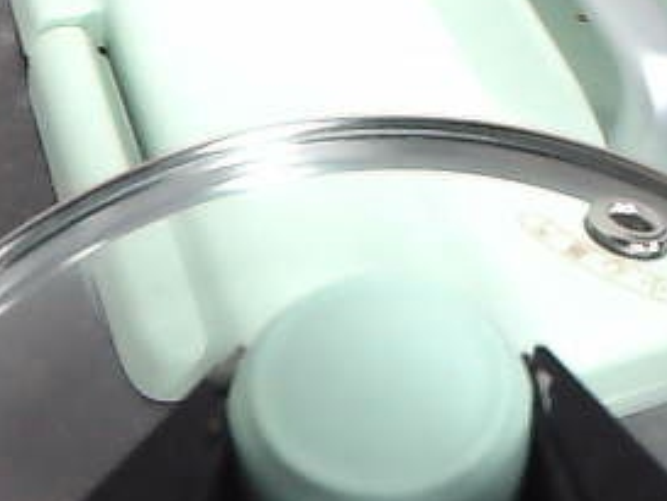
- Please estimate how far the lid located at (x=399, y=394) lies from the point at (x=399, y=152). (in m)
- 0.089 meters
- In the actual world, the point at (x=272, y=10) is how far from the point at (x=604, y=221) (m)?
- 0.199 meters
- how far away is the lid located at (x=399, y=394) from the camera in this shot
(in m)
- 0.109 meters
